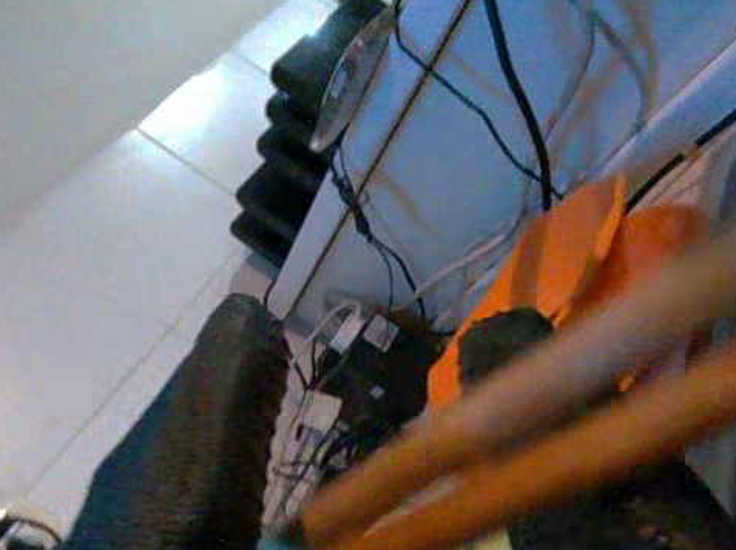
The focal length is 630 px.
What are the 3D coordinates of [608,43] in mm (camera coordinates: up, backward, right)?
(152, -410, 157)

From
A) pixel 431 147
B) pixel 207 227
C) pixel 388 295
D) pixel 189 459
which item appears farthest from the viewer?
pixel 207 227

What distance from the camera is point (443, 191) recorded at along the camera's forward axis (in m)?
0.57

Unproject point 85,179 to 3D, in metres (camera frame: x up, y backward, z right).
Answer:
(0.149, -0.929, -0.438)

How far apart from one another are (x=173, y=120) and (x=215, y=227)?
21.0 cm

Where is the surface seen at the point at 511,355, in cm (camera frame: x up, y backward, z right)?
(-1.1, -8.3, 1.9)

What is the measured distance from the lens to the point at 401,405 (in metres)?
0.67

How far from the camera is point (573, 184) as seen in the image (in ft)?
1.62

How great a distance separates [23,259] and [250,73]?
1.637 feet

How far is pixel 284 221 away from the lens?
777 mm

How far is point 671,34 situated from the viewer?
390 mm

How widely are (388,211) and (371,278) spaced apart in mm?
125

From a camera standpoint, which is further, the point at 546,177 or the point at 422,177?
the point at 422,177

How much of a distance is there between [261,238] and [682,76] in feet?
1.82

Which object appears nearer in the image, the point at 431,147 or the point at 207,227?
the point at 431,147

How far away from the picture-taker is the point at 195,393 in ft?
0.24

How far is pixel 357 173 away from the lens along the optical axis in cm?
59.3

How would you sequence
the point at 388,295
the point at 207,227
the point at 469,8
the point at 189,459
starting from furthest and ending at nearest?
1. the point at 207,227
2. the point at 388,295
3. the point at 469,8
4. the point at 189,459

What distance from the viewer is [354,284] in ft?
2.50

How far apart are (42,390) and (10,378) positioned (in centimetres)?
4.6

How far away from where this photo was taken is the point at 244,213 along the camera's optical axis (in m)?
0.83

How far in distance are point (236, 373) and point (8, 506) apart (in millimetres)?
832
